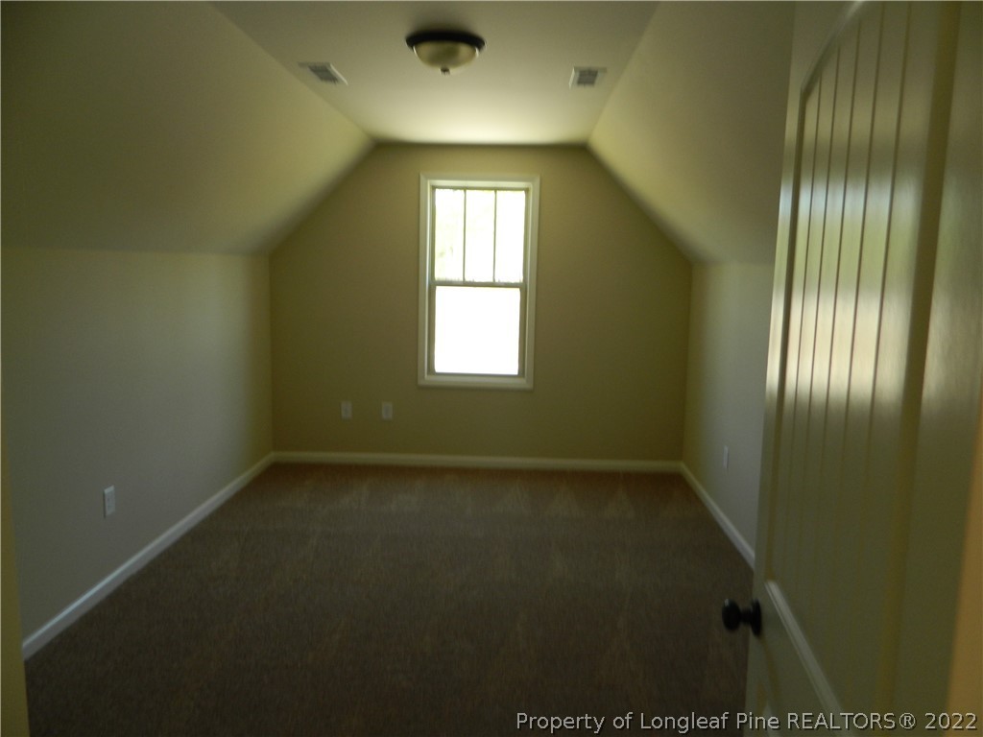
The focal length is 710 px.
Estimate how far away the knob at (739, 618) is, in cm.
128.6
